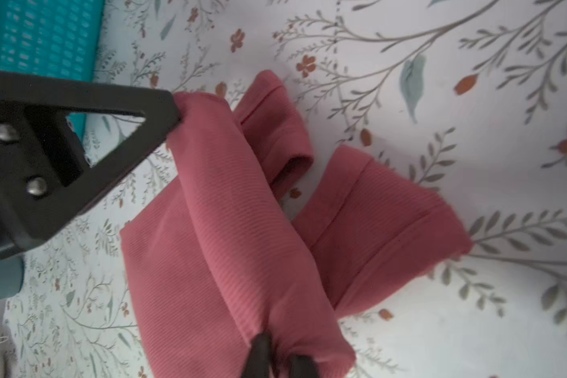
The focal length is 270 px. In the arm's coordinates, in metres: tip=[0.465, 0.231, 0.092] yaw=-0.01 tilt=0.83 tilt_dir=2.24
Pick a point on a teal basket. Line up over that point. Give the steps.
Teal basket: at (29, 22)
Going straight down, the gripper lands at: (339, 312)
Error right in the picture ≈ -0.322 m
Error up in the picture ≈ 0.259 m
Picture right, in the arm's axes = (cos(yaw), sin(yaw)) = (cos(-0.01), sin(-0.01)) = (1.000, -0.010)
Picture up, in the arm's axes = (-sin(yaw), cos(yaw)) = (0.010, 1.000)
Move = error right × picture right + error up × picture up = -0.322 × (1.000, -0.010) + 0.259 × (0.010, 1.000) = (-0.319, 0.262) m
New position = tip + move = (0.465, 0.231) + (-0.319, 0.262) = (0.146, 0.493) m
Length of the move = √((-0.319)² + 0.262²) = 0.413 m
Lined up already (within 0.02 m)? 0.413 ≥ 0.02, so no
